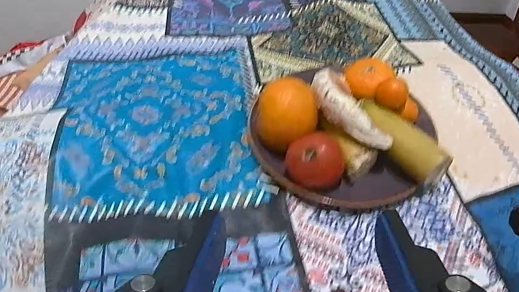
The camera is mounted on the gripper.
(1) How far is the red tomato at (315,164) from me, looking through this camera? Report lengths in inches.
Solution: 10.7 inches.
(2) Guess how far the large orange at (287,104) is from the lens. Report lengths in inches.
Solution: 11.5 inches.
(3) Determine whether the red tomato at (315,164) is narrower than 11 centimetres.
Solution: Yes.
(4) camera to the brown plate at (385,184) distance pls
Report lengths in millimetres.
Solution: 309 millimetres.
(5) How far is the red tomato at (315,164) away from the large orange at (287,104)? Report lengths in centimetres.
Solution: 5.8 centimetres.
